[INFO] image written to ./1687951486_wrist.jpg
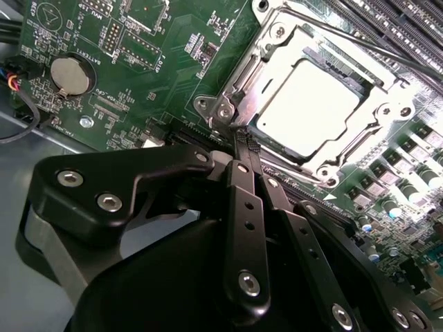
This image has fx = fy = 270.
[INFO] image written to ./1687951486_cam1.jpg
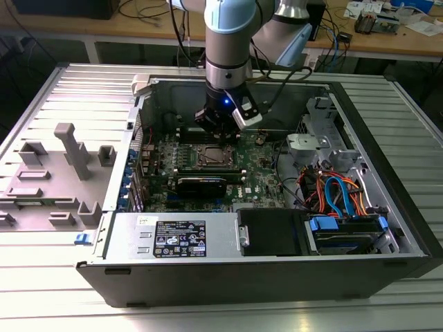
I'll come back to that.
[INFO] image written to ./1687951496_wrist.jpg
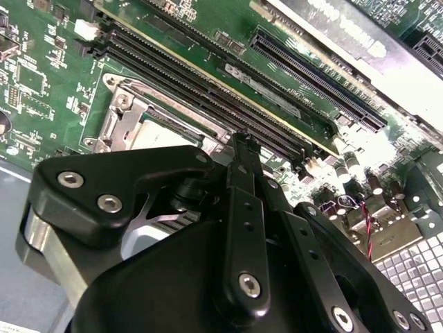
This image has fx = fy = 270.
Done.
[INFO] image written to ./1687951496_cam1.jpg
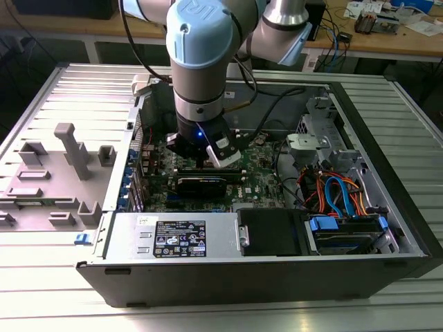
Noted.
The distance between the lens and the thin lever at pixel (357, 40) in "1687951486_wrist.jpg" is thirteen centimetres.
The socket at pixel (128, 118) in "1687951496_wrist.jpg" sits seventeen centimetres from the camera.
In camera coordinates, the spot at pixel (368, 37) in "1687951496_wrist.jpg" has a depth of seven centimetres.
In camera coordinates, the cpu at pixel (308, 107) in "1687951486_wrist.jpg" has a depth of fourteen centimetres.
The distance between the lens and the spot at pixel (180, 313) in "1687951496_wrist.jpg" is six centimetres.
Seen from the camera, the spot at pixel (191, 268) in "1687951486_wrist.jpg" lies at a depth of seven centimetres.
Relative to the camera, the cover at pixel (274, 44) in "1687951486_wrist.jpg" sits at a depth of thirteen centimetres.
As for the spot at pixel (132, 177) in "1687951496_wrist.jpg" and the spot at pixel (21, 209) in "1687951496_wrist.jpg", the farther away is the spot at pixel (21, 209) in "1687951496_wrist.jpg".
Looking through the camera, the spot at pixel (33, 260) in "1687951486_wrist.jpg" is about eight centimetres away.
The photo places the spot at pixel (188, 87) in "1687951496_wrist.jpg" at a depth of sixteen centimetres.
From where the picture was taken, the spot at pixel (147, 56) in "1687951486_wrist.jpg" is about fourteen centimetres away.
